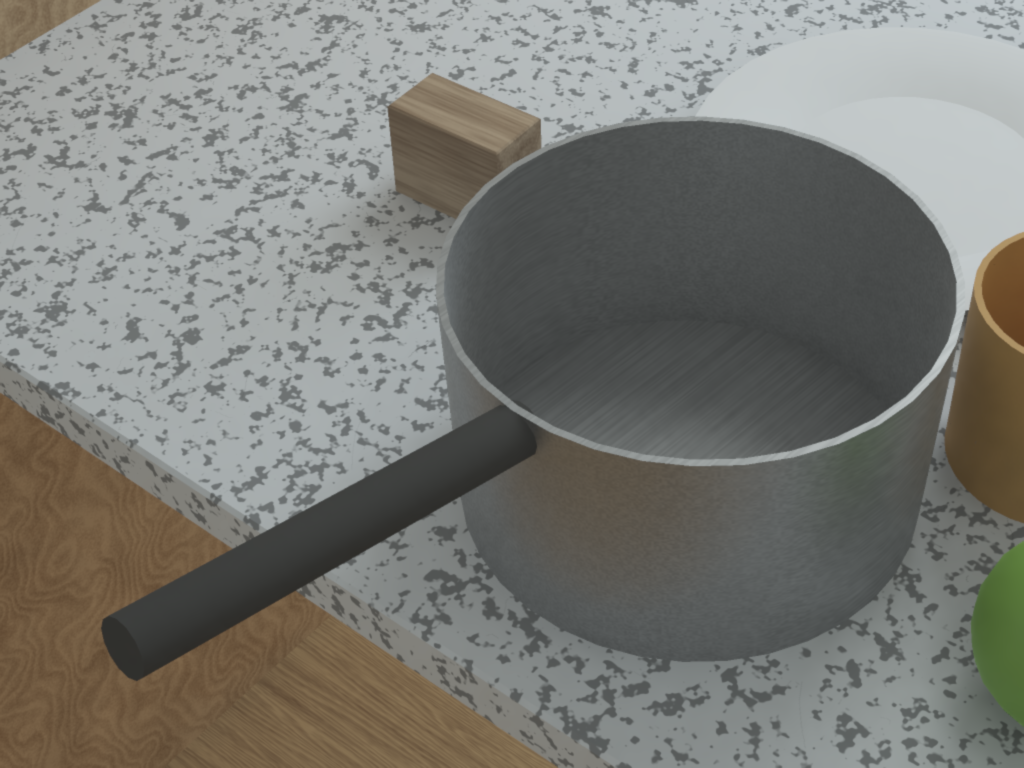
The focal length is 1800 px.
[request] Is the point at (839, 240) nearer the camera than the point at (164, 158) is? (Y/N)
[reply] Y.
[request] Is the pot at (655, 352) nearer the camera than the point at (130, 741) is? (Y/N)
[reply] Y.
[request] Is the point at (962, 105) nearer the camera than the point at (549, 411) is? (Y/N)
[reply] N.
[request] Tell me the distance from the viewpoint to the block at (454, 142). Give it in centimetres.
[reply] About 85.9 centimetres.
[request] Estimate how far from the lens the point at (131, 319) is. Give it in centimetres.
[reply] About 85.2 centimetres.
[request] Can you tell how far the point at (833, 311) is from the camera, in centimetres?
[reply] About 79.1 centimetres.
[request] How far is the pot at (655, 352) away from the point at (962, 105), in centimetres?
[reply] About 24.8 centimetres.
